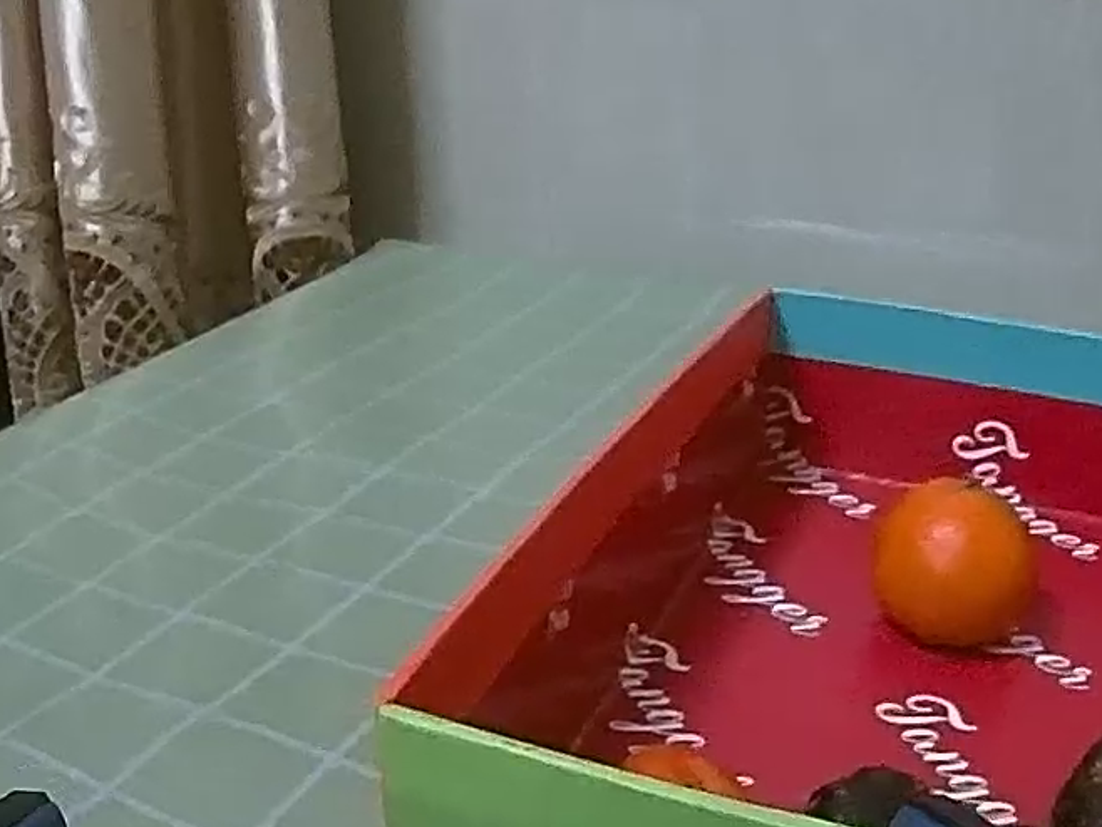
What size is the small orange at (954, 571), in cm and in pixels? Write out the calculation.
Actual span ≈ 4.0 cm
Edge pixels: (954, 479), (954, 647)
Span in pixels = 647 - 479 = 168 px
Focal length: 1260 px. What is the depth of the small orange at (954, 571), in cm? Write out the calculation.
Distance = focal length × actual span / span in pixels = 1260 × 4.0 / 168 = 30.0 cm
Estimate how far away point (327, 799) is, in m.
0.253
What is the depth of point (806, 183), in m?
0.605
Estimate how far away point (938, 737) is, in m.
0.260
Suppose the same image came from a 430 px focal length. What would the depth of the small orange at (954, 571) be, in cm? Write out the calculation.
Distance = focal length × actual span / span in pixels = 430 × 4.0 / 168 = 10.2 cm
